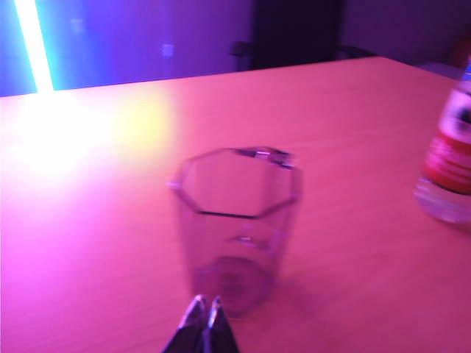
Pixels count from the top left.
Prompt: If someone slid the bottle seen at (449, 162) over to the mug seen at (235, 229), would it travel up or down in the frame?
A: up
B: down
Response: B

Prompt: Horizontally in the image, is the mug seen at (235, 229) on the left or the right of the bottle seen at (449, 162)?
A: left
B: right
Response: A

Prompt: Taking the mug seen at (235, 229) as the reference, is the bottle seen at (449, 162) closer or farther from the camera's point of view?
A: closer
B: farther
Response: B

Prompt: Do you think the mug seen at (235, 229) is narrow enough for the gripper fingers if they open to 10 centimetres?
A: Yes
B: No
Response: A

